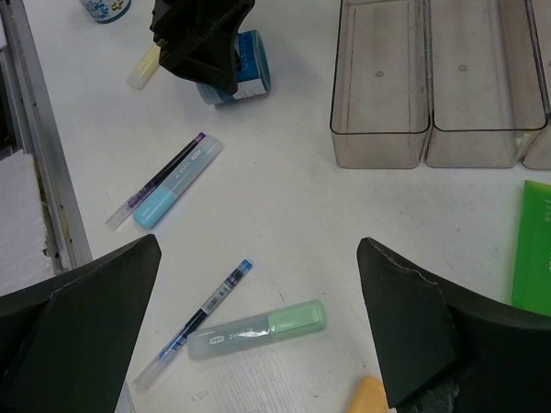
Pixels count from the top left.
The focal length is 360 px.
Question: Of the two, the spot at (129, 383) and the spot at (394, 273), which one is farther back?
Answer: the spot at (129, 383)

Question: How far away does the spot at (470, 72) sit from the point where this was shot in centimeters?
Answer: approx. 35.6 centimetres

Question: How far apart are the spot at (129, 383) and the spot at (394, 273) in real space, point to point in centimeters?
Answer: approx. 29.3 centimetres

Question: From the viewpoint of this shot, is the spot at (381, 253) under 20 centimetres away?
Answer: yes

Question: How far is the spot at (300, 370) from the spot at (215, 170) in centimeters?
Answer: approx. 21.1 centimetres

Question: If you measured straight from the spot at (470, 72) to the spot at (381, 253) with a ruler, what would you get in centimeters?
Answer: approx. 31.9 centimetres

